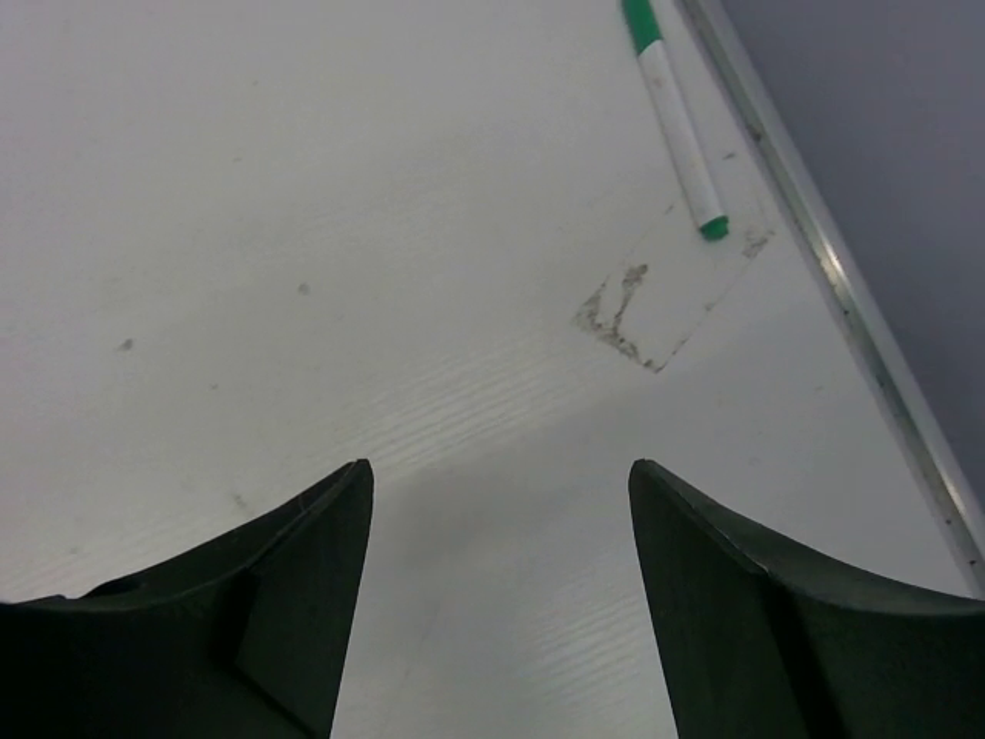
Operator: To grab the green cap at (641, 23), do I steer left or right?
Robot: right
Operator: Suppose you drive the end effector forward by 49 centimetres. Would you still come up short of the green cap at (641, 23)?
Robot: no
